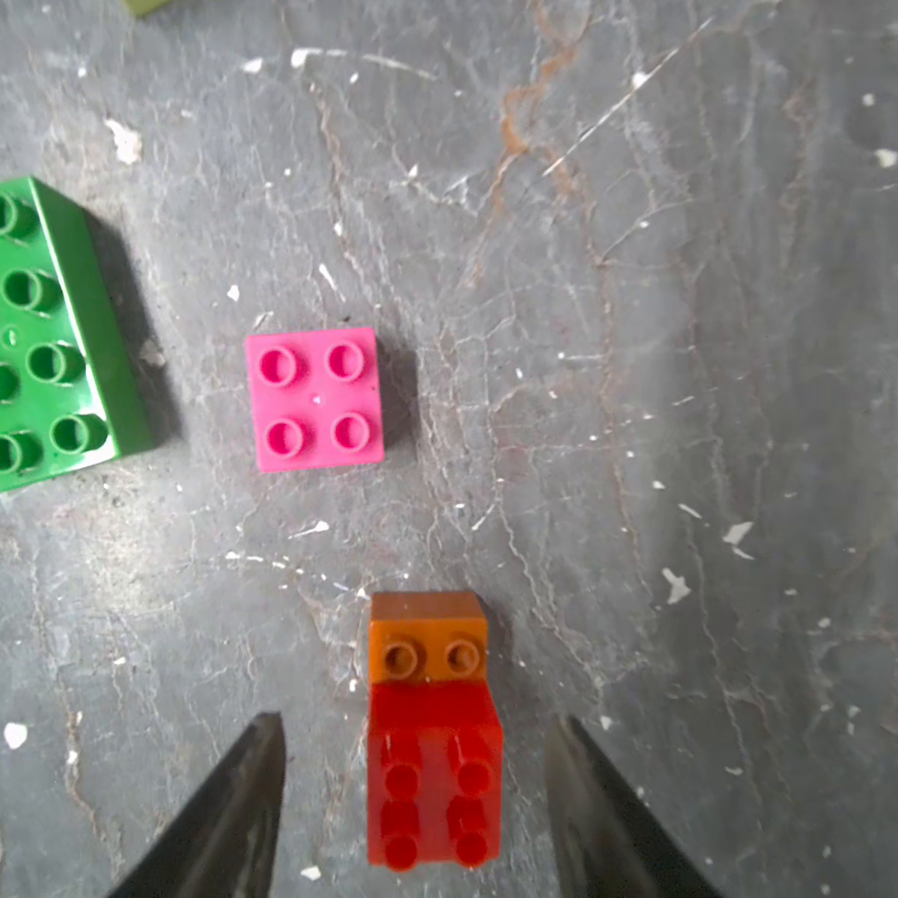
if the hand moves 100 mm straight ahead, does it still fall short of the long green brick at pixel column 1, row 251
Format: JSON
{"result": false}

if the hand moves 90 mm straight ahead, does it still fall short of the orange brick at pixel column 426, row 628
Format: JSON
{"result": false}

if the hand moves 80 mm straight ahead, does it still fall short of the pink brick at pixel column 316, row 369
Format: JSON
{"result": false}

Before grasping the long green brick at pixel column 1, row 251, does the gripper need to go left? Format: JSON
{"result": true}

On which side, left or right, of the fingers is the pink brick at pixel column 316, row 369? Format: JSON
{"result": "left"}

